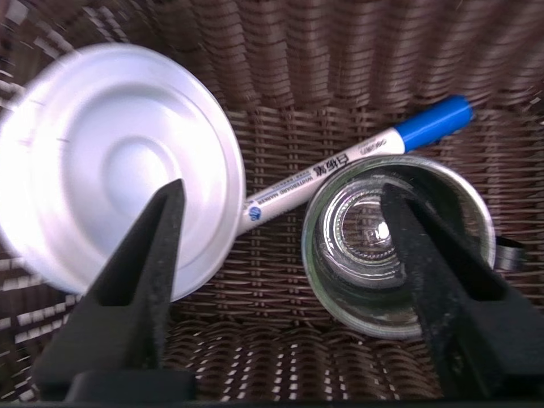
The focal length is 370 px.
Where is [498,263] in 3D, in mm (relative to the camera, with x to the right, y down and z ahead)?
(120, 32, 199)

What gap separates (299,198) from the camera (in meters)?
0.206

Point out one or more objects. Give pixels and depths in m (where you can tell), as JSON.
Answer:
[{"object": "glass cup", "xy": [362, 260]}, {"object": "white dispenser", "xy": [113, 169], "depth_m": 0.152}, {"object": "marker", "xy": [304, 185], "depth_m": 0.206}]

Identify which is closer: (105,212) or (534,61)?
(105,212)

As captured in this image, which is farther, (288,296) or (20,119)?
(288,296)

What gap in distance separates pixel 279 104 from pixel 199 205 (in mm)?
84

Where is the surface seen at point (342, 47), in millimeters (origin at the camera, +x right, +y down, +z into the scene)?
(33, -74, 174)

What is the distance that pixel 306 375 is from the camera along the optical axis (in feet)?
0.572

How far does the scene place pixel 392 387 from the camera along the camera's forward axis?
0.168 meters

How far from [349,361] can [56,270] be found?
0.142 meters

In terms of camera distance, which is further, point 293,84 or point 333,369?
point 293,84

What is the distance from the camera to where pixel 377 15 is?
15.5 cm

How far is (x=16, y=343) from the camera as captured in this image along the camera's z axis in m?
0.141

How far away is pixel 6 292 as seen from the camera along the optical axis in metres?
0.140

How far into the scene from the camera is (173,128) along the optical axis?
0.560ft

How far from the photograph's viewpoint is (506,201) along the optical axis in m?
0.212

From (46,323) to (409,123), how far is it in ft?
0.694

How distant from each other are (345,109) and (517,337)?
170 millimetres
